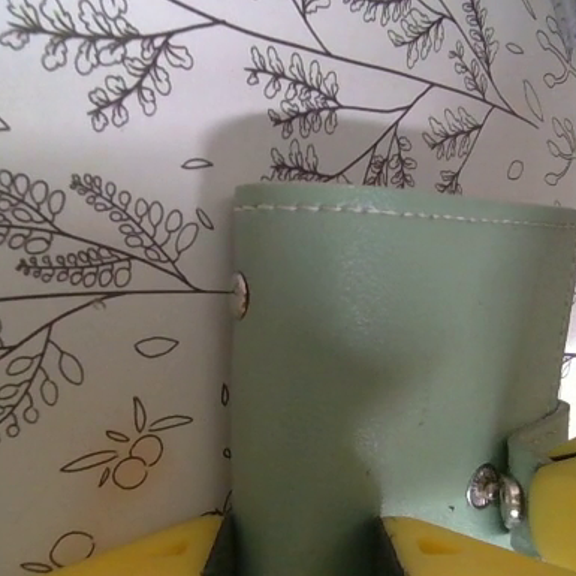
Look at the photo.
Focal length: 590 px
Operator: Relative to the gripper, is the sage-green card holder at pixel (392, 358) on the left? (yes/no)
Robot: no
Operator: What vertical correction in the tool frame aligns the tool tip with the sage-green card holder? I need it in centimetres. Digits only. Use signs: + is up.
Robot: +3
